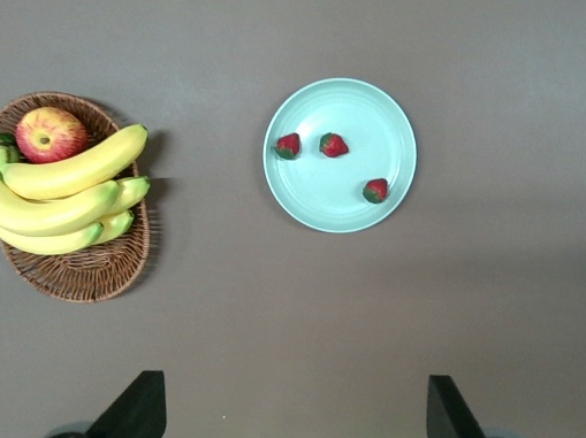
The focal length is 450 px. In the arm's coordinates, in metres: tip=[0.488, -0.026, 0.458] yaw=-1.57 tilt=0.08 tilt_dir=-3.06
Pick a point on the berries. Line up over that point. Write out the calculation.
Berries: pixel (288, 145)
Going straight down, the gripper lands at: (315, 225)
Offset right in the image ≈ -0.032 m
Offset up in the image ≈ 0.106 m
Image right, in the arm's axes = (cos(yaw), sin(yaw)) = (cos(-1.57), sin(-1.57)) = (0.001, -1.000)
Image up, in the arm's axes = (-sin(yaw), cos(yaw)) = (1.000, 0.001)
Move = offset right × image right + offset up × image up = -0.032 × (0.001, -1.000) + 0.106 × (1.000, 0.001) = (0.106, 0.032) m
New position = tip + move = (0.488, -0.026) + (0.106, 0.032) = (0.594, 0.006) m
Length of the move = √(0.106² + 0.032²) = 0.111 m
Lined up before moving (within 0.02 m)? 0.111 ≥ 0.02, so no
